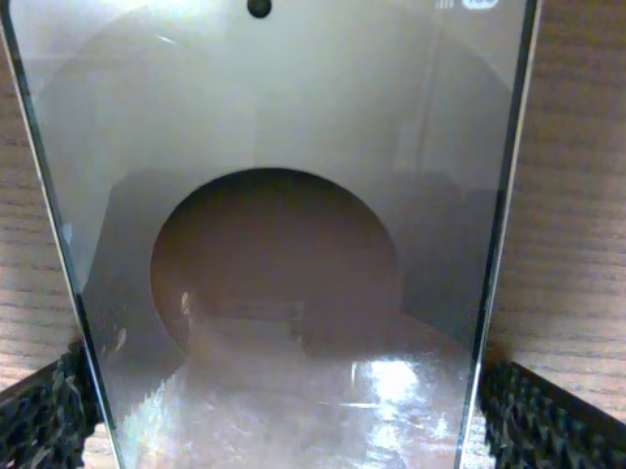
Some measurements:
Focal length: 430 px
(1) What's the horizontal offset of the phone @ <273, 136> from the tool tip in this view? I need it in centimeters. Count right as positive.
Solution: -0.3
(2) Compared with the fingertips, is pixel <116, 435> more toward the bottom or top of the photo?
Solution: bottom
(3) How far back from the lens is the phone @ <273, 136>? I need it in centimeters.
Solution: 6.9
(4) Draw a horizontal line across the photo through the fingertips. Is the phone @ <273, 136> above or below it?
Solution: above
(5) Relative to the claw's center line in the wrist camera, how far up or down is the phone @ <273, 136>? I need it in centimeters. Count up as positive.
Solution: +5.6
